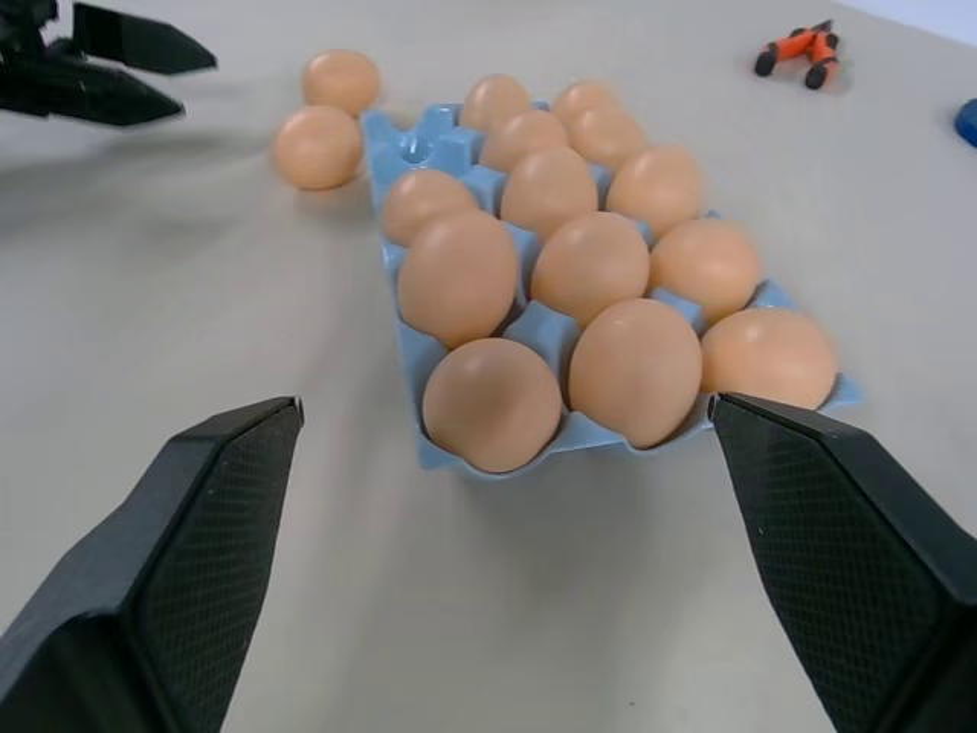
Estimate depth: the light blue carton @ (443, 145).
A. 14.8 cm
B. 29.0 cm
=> B. 29.0 cm
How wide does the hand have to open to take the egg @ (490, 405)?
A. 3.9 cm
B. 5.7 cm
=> A. 3.9 cm
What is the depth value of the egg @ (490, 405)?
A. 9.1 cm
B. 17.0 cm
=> B. 17.0 cm
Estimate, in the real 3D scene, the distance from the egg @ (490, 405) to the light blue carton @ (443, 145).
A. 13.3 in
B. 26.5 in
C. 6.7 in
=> C. 6.7 in
